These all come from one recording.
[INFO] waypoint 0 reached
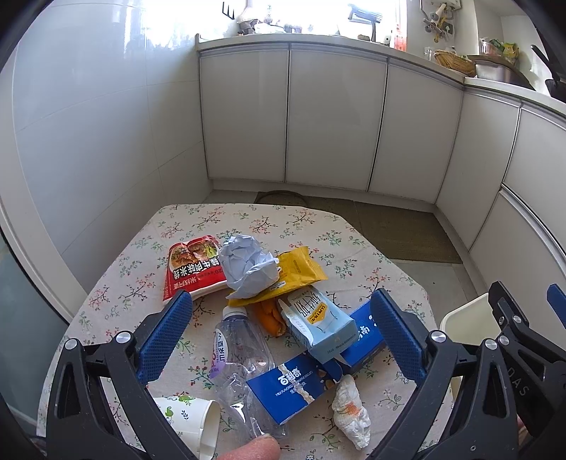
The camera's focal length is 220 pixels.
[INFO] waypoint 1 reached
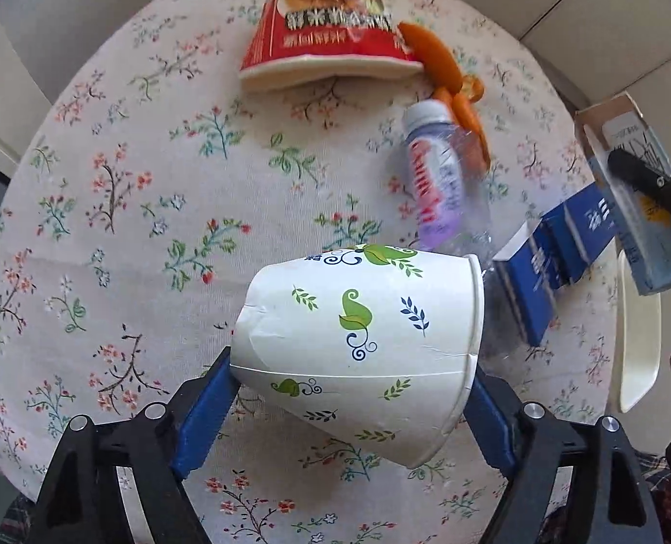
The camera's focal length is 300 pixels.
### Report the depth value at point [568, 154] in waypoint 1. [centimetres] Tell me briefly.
Close to 22.7 cm.

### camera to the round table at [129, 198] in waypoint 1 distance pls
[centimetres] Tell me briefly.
Depth: 13.5 cm.

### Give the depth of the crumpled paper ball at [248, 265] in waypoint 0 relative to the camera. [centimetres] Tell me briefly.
Its depth is about 26.7 cm.

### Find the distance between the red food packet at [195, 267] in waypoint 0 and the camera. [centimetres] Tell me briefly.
About 28.6 cm from the camera.

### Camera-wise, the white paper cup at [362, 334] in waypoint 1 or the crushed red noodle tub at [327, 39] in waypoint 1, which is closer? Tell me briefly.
The white paper cup sits closer.

